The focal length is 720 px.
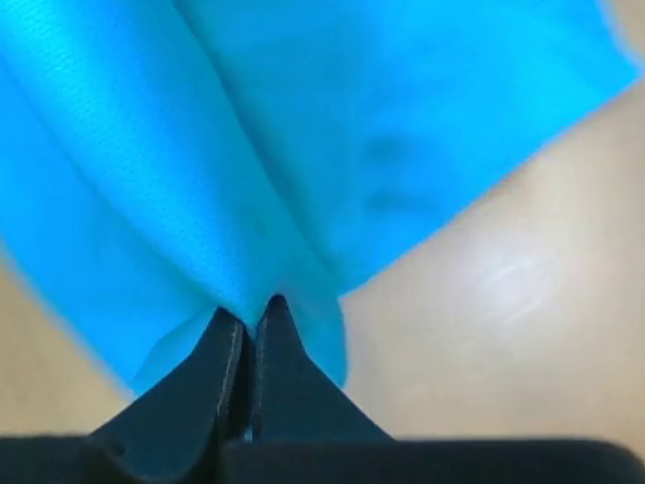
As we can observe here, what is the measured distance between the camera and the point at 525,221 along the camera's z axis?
0.27m

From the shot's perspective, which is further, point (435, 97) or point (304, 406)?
point (435, 97)

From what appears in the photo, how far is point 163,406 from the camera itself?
9.0cm

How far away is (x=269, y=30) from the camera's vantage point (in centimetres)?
25.5

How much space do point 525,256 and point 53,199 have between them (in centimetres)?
18.3

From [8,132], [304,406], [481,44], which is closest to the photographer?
[304,406]

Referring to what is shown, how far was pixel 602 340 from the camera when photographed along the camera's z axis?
11.05 inches

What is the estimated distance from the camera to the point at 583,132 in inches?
10.36

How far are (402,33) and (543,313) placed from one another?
0.390 ft

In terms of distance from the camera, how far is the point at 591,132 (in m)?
0.26

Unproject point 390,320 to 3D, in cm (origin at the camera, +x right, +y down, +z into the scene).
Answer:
(2.6, 3.1, 28.6)

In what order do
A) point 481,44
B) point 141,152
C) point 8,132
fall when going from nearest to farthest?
point 141,152, point 481,44, point 8,132

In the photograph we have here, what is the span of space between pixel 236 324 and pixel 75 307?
0.18m

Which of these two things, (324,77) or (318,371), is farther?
(324,77)

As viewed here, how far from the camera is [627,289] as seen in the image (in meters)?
0.28

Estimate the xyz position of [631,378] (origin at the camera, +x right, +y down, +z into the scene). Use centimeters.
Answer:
(11.9, 5.3, 28.3)

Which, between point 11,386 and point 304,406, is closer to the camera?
point 304,406

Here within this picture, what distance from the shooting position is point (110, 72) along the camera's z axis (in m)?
0.13

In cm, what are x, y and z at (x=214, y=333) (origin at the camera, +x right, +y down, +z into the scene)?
(-1.8, 1.5, 12.1)

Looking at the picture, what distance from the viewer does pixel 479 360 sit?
287 mm

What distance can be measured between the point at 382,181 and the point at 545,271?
72 millimetres

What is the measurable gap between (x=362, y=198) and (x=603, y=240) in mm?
91

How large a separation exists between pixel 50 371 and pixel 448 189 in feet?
0.60
